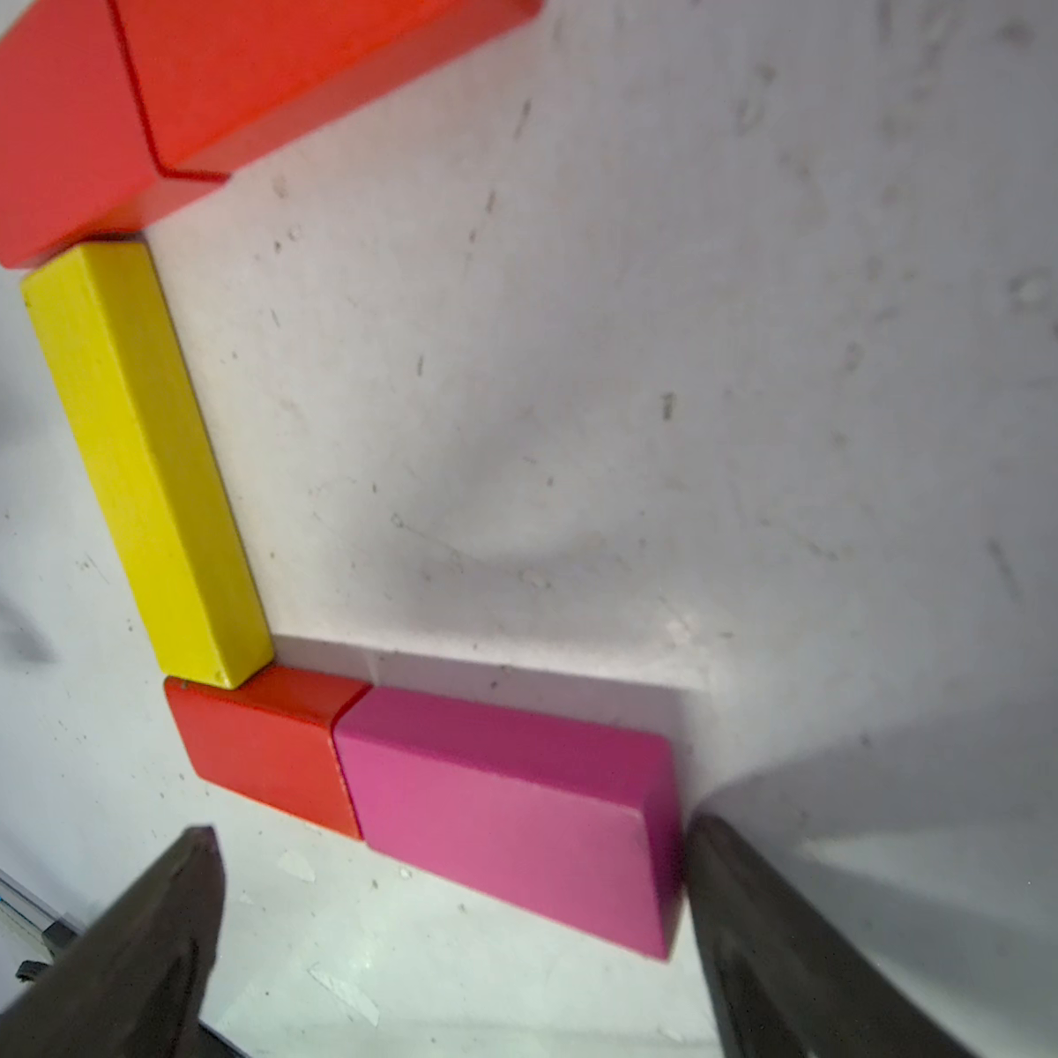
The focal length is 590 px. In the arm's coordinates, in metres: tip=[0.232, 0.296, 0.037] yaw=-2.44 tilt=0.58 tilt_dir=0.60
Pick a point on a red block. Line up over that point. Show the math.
Red block: pixel (257, 733)
Spot straight below the gripper: (479, 818)
Gap right in the image ~ -0.056 m
Gap up in the image ~ -0.009 m (measured in the arm's xy plane; from this camera angle, the point appears above the landing spot)
Image right, in the arm's axes = (cos(yaw), sin(yaw)) = (cos(-2.44), sin(-2.44)) = (-0.764, -0.645)
Image up, in the arm's axes = (-sin(yaw), cos(yaw)) = (0.645, -0.764)
Move = gap right * image right + gap up * image up = -0.056 * (-0.764, -0.645) + (-0.009) * (0.645, -0.764) = (0.037, 0.043) m
Goal = tip + move = (0.232, 0.296) + (0.037, 0.043) = (0.269, 0.339) m
Distance to move = sqrt(0.037**2 + 0.043**2) = 0.057 m
Lined up before moving (within 0.02 m)? 0.057 >= 0.02, so no
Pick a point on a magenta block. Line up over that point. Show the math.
Magenta block: pixel (526, 806)
Spot straight below the gripper: (479, 818)
Gap right in the image ~ 0.009 m
Gap up in the image ~ 0.007 m
Image right, in the arm's axes = (cos(yaw), sin(yaw)) = (cos(-2.44), sin(-2.44)) = (-0.764, -0.645)
Image up, in the arm's axes = (-sin(yaw), cos(yaw)) = (0.645, -0.764)
Move = gap right * image right + gap up * image up = 0.009 * (-0.764, -0.645) + 0.007 * (0.645, -0.764) = (-0.002, -0.011) m
Goal = tip + move = (0.232, 0.296) + (-0.002, -0.011) = (0.230, 0.285) m
Distance to move = sqrt((-0.002)**2 + (-0.011)**2) = 0.011 m
Lined up before moving (within 0.02 m)? 0.011 < 0.02, so yes
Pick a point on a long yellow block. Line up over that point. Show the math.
Long yellow block: pixel (92, 295)
Spot straight below the gripper: (479, 818)
Gap right in the image ~ -0.084 m
Gap up in the image ~ 0.075 m
Image right, in the arm's axes = (cos(yaw), sin(yaw)) = (cos(-2.44), sin(-2.44)) = (-0.764, -0.645)
Image up, in the arm's axes = (-sin(yaw), cos(yaw)) = (0.645, -0.764)
Move = gap right * image right + gap up * image up = -0.084 * (-0.764, -0.645) + 0.075 * (0.645, -0.764) = (0.113, -0.003) m
Goal = tip + move = (0.232, 0.296) + (0.113, -0.003) = (0.345, 0.293) m
Distance to move = sqrt(0.113**2 + (-0.003)**2) = 0.113 m
Lined up before moving (within 0.02 m)? 0.113 >= 0.02, so no
